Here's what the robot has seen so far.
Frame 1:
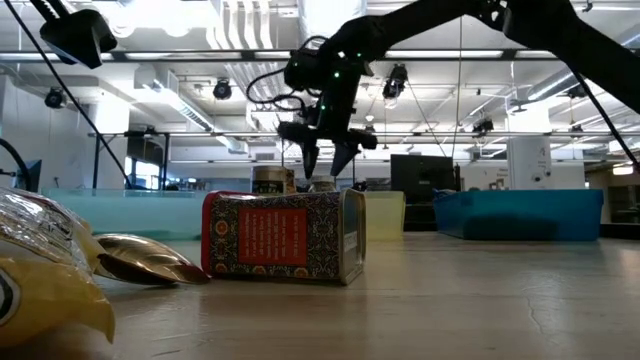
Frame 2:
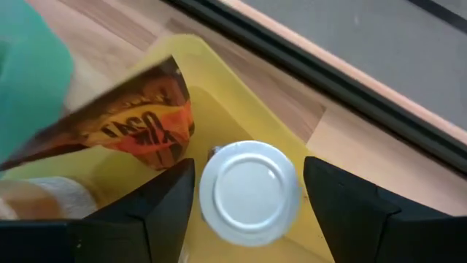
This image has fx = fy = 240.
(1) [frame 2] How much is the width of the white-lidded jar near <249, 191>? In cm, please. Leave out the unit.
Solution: 4.5
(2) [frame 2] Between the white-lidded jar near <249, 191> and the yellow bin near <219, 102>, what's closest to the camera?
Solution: white-lidded jar
